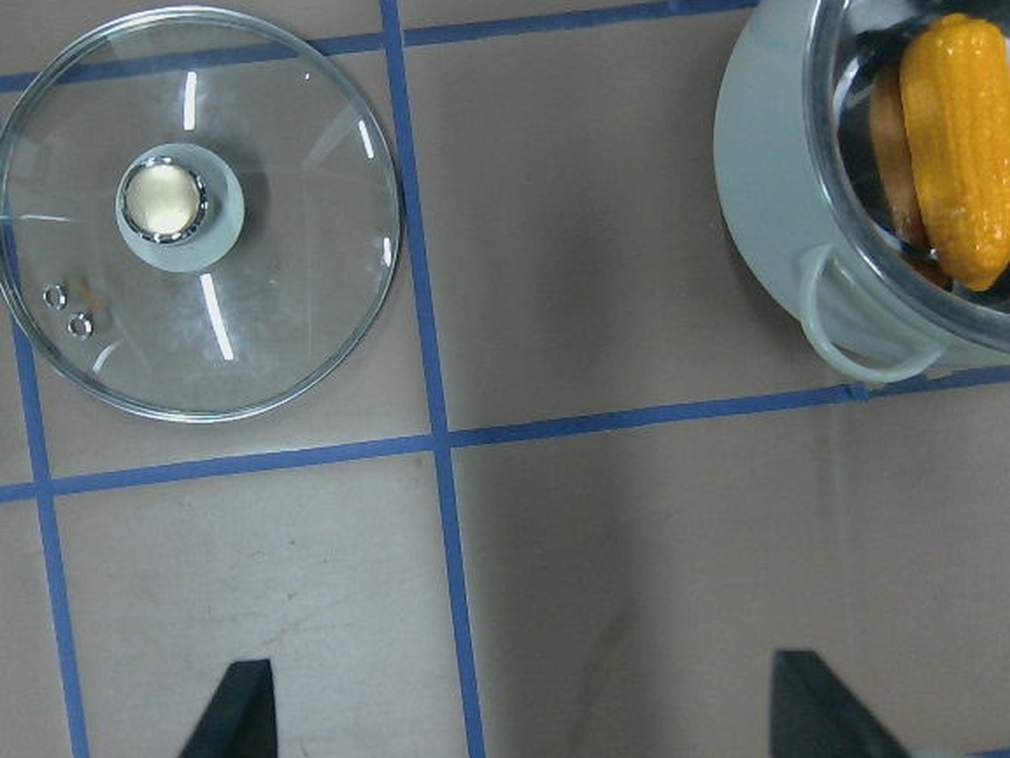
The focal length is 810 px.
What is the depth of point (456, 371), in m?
0.483
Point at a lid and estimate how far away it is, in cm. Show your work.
Position in the image: (276, 292)
Opposite edges: (46, 66), (342, 362)
Apparent size = √((342 - 46)² + (362 - 66)²) = 419 px
Actual size ≈ 24.1 cm
Distance = focal length · actual size / apparent size = 810 · 24.1 / 419 = 46.6 cm
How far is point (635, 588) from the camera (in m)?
0.491
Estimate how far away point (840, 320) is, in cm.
39.5
